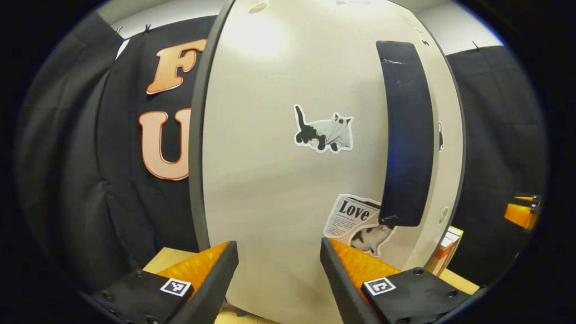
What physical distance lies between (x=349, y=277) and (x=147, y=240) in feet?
3.454

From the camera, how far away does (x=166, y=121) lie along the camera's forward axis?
0.593 metres

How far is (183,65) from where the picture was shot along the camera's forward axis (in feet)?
1.939

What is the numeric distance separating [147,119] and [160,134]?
0.110m

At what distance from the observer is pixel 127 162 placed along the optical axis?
1.934ft

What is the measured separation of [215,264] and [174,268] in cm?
3.1

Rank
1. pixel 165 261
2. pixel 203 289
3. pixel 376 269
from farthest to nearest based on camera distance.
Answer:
1. pixel 165 261
2. pixel 376 269
3. pixel 203 289

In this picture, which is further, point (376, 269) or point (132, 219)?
point (132, 219)

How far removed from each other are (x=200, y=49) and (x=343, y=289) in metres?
0.968

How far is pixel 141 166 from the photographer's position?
0.610m

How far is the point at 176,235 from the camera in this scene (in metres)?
0.679

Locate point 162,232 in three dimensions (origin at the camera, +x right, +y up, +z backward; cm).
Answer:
(-63.2, -40.8, -67.3)

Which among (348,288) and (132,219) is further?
(132,219)

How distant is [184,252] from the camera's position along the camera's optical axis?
63.0cm

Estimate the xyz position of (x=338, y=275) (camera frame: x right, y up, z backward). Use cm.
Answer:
(3.3, -8.0, -8.7)

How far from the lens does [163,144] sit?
1.982ft

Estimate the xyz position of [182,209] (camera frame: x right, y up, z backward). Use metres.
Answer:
(-0.458, -0.238, -0.658)

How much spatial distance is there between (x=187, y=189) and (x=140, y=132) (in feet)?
1.233

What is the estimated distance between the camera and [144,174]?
0.618 meters

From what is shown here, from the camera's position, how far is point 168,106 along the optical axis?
588 mm

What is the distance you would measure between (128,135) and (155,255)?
754mm

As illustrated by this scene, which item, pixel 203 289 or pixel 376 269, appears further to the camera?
pixel 376 269

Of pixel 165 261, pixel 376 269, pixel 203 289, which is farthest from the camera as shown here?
pixel 165 261
